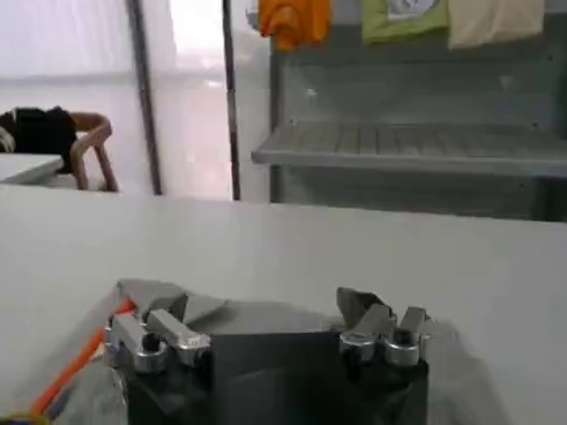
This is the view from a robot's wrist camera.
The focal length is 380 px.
**Checking: how far is the surface at (461, 328) from my camera right now, in feet?**
Roughly 1.1 ft

**Checking: how far is the surface at (401, 184) from my camera right now, in feet?**
Roughly 4.7 ft

**Checking: how far is the surface at (90, 44) from my camera right now, in feet?**
Roughly 5.9 ft

**Checking: how far is the surface at (254, 68) from my camera right now, in feet?**
Roughly 4.7 ft

**Checking: how far is the surface at (248, 90) from my camera right now, in feet?**
Roughly 4.8 ft

